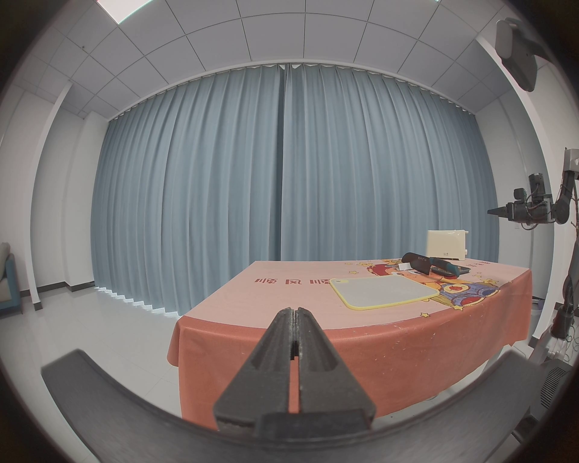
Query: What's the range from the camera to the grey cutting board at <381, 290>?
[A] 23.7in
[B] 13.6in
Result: B
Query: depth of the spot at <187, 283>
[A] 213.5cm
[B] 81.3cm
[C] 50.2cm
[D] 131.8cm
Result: D
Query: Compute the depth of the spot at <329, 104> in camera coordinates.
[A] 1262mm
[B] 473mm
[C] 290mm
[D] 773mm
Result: A
